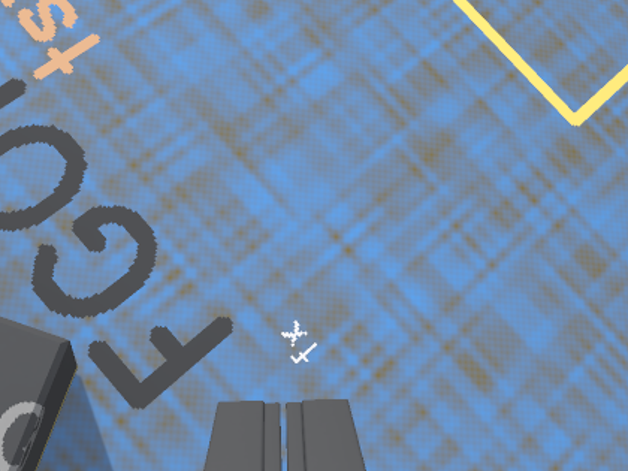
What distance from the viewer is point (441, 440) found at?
0.128m

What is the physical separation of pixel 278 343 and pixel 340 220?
0.078 feet

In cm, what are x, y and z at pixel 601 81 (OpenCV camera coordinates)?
(5.6, -3.0, 15.7)

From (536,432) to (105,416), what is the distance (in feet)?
0.229

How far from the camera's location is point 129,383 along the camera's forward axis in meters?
0.119

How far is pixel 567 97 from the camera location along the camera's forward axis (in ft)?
0.506

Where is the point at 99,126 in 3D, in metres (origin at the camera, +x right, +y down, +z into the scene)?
(-0.036, -0.018, 0.130)

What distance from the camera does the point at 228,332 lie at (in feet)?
0.409

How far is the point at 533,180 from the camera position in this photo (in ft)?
0.481

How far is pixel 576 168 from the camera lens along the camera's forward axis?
0.150 m

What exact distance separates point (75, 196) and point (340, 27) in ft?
0.190

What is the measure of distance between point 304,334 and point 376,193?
0.028 metres

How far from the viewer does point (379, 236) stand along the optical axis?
0.136 metres

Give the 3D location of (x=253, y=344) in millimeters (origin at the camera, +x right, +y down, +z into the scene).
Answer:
(-10, 17, 125)

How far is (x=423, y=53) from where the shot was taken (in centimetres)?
14.9

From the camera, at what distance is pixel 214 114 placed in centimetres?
13.5
